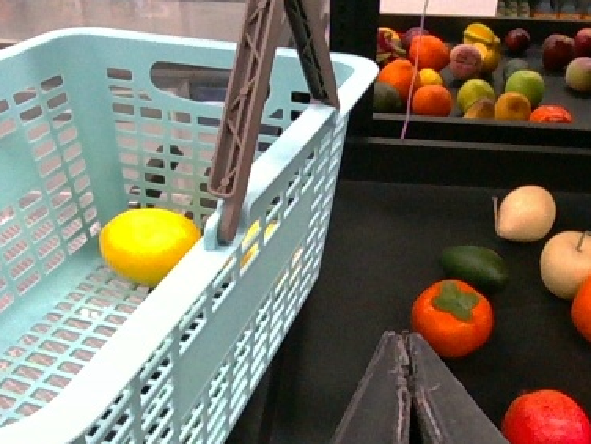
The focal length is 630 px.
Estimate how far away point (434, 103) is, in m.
1.257
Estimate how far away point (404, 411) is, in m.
0.079
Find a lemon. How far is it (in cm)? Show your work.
Position in the image: (150, 243)
Opposite edges: (115, 270), (174, 211)
Apparent size = √((174 - 115)² + (270 - 211)²) = 83 px
Real size ≈ 6.5 cm
Depth = focal length × real size / apparent size = 630 × 6.5 / 83 = 49.3 cm
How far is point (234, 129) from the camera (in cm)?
24.8
